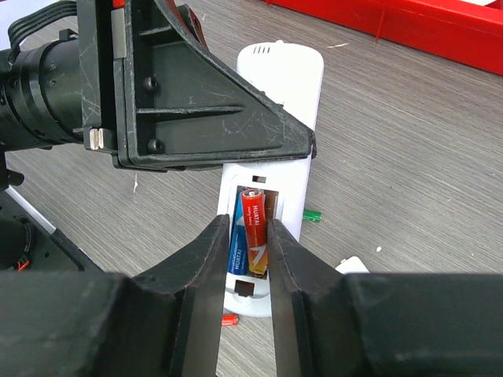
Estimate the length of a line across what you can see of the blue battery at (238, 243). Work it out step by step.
True size ≈ 4.1 cm
Endpoints: (238, 191), (238, 274)
Size in pixels = 274 − 191 = 83 px
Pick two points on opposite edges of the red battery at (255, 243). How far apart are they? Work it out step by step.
True size ≈ 4.4 cm
Endpoints: (252, 188), (257, 276)
Size in pixels = √((257 − 252)² + (276 − 188)²) = 88 px
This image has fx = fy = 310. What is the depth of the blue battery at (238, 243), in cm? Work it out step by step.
Depth = focal length × true size ÷ size in pixels = 310 × 4.1 ÷ 83 = 15.3 cm
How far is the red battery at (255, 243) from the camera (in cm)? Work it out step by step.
Depth = focal length × true size ÷ size in pixels = 310 × 4.4 ÷ 88 = 15.5 cm
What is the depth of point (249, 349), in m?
0.295
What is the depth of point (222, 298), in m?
0.126
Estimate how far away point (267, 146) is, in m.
0.140
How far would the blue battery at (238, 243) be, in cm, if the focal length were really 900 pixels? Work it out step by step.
Depth = focal length × true size ÷ size in pixels = 900 × 4.1 ÷ 83 = 44.5 cm
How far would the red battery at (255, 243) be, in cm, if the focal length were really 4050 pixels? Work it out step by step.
Depth = focal length × true size ÷ size in pixels = 4050 × 4.4 ÷ 88 = 202.5 cm
